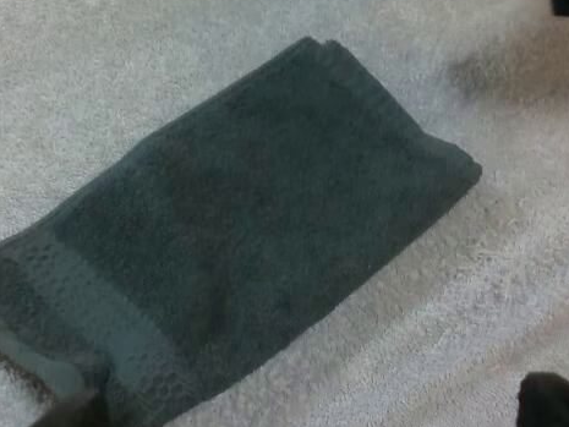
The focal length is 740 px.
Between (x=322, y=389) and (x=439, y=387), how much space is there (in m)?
0.07

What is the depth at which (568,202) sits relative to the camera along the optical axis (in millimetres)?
476

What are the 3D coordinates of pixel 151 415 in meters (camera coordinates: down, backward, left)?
(0.098, -0.359, 0.065)

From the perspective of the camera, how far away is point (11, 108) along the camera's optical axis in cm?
42.3

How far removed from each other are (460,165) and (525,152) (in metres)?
0.05

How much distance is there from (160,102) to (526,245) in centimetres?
23.6

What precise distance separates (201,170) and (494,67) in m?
0.22

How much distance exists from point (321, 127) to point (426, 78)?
3.51 inches

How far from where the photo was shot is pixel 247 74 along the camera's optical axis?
0.47 m

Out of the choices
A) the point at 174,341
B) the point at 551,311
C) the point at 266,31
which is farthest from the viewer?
the point at 266,31

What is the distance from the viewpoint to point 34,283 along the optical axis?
0.38 meters

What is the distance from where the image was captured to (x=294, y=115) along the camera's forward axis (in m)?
0.46

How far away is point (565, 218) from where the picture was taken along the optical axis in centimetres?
46.9

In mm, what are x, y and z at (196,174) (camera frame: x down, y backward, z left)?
(-22, -426, 50)

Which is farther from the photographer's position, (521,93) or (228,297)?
(521,93)

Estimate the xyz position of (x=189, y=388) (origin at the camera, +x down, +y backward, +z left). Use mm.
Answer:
(87, -369, 48)

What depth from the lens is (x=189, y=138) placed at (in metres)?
0.44

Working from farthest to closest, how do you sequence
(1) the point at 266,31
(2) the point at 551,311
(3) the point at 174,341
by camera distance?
(1) the point at 266,31
(2) the point at 551,311
(3) the point at 174,341

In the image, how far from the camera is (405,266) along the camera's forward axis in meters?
0.43

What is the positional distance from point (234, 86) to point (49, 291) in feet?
0.55

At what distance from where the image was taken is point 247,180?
1.413 ft

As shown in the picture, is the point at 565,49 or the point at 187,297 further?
the point at 565,49
